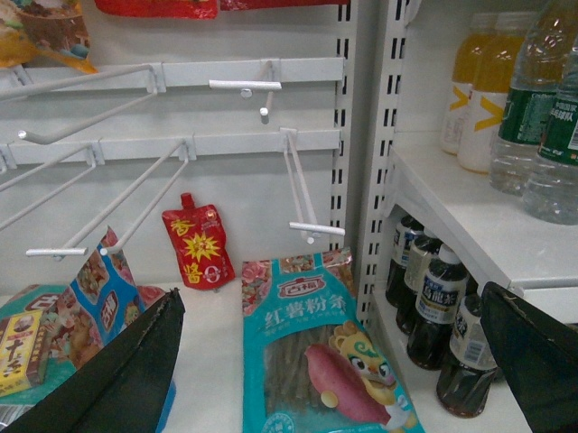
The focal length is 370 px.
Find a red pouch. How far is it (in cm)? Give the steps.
Location: (200, 246)
Opposite edges: (175, 249), (225, 232)
Apparent size = √((225 − 175)² + (249 − 232)²) = 53 px
Physical size ≈ 8.9 cm
Depth = focal length × physical size / apparent size = 370 × 8.9 / 53 = 62.1 cm
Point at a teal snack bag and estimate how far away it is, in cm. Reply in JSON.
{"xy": [316, 353], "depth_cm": 46.5}
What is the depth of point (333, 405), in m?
0.408
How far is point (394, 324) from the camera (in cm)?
64.8
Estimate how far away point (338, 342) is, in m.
0.481
